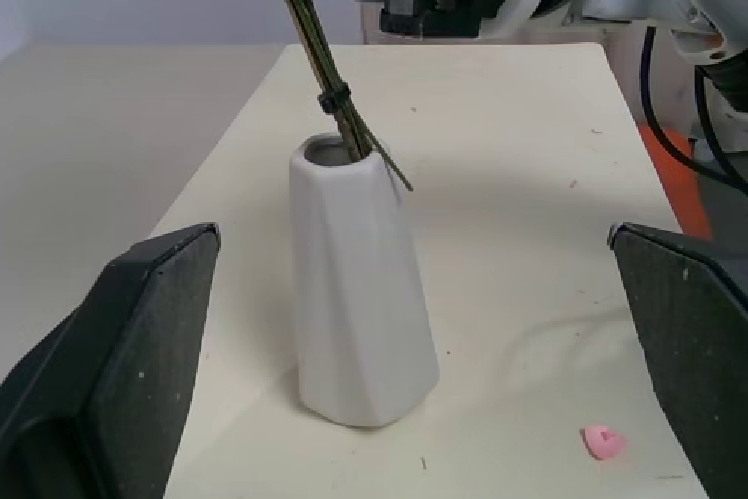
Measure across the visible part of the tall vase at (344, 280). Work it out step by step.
True size: about 6.0 cm
Edges: (295, 285), (418, 274)
Apparent size = sqrt((418 - 295)^2 + (285 - 274)^2) = 123 px
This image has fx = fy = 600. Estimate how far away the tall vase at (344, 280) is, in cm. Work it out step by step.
Distance = focal length * true size / apparent size = 600 * 6.0 / 123 = 29.3 cm
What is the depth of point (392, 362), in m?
0.292
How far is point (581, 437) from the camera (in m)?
0.293
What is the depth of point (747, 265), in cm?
7.6
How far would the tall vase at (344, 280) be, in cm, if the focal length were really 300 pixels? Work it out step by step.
Distance = focal length * true size / apparent size = 300 * 6.0 / 123 = 14.6 cm
